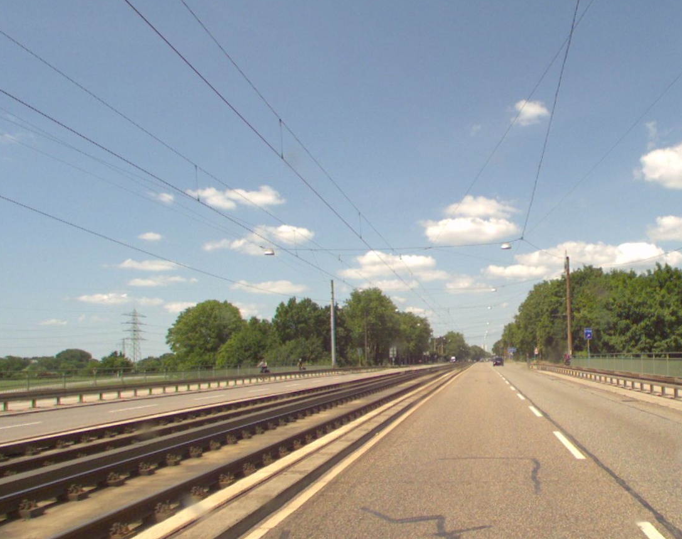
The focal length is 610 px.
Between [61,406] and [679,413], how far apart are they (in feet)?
74.2

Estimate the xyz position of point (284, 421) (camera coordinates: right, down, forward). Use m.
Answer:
(-1.18, 3.44, 14.20)

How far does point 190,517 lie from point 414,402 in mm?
12948

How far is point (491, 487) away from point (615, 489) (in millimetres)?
1357

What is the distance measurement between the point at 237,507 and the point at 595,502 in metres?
3.44

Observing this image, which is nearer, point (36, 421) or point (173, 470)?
point (173, 470)

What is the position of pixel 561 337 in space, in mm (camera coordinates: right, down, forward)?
(26574, 7723, 68806)

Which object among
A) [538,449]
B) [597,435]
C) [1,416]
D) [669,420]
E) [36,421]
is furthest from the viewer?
[1,416]

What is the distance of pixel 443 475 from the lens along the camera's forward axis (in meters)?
7.19

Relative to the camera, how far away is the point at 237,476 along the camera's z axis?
7.95 meters

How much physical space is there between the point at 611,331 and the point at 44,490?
161ft

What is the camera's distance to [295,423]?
14.6m

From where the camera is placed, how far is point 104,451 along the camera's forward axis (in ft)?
35.1

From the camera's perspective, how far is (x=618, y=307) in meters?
48.7

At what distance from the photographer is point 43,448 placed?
463 inches

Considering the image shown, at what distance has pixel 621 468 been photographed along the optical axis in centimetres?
696

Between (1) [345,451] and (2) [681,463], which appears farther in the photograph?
(1) [345,451]

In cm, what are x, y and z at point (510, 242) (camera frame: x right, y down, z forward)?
(975, -162, 3383)

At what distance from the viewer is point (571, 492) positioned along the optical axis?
19.5 ft

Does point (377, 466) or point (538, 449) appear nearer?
point (377, 466)

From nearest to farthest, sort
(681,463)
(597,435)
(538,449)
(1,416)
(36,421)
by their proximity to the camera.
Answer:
(681,463) < (538,449) < (597,435) < (36,421) < (1,416)

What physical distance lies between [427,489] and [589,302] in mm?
55654

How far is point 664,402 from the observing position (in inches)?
608
